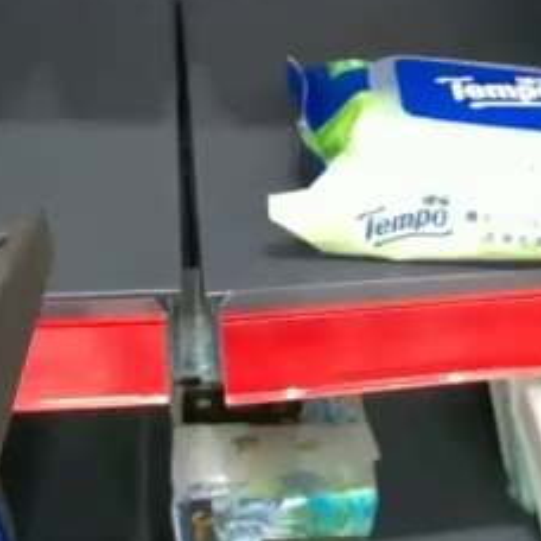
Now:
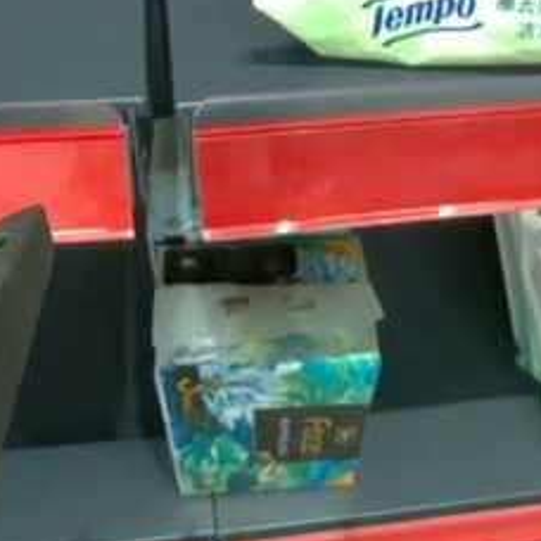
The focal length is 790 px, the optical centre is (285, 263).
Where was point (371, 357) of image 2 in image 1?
[369, 492]
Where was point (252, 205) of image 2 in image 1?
[267, 375]
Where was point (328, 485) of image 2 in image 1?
out of view
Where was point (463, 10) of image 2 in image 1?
[438, 221]
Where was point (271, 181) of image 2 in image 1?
[284, 356]
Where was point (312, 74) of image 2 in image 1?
[317, 267]
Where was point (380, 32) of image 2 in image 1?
[372, 236]
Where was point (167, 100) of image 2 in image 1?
[198, 289]
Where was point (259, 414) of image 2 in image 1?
out of view
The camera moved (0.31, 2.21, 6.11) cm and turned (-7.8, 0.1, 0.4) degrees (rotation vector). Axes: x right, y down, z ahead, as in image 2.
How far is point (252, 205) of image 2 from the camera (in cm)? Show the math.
Match in image 1: (267, 375)
Lens distortion: small
Without the rotation = (267, 375) rotated by (7.8, -0.1, -0.4) degrees = (266, 267)
Parallax in y = 267 − 205 = 62 px
Pixels from centre = 267 − 263 = 4 px
Depth = (focal length × move down − pixels from centre × move ahead) ÷ parallax = (790 × 2.21 − 4 × 6.11) ÷ 62 = (1745.9 − 24.44) ÷ 62 = 1721.46 ÷ 62 = 27.8 cm
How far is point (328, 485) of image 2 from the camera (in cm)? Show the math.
Match in image 1: out of view, so can't triangulate
Depth ≈ 60.9 cm
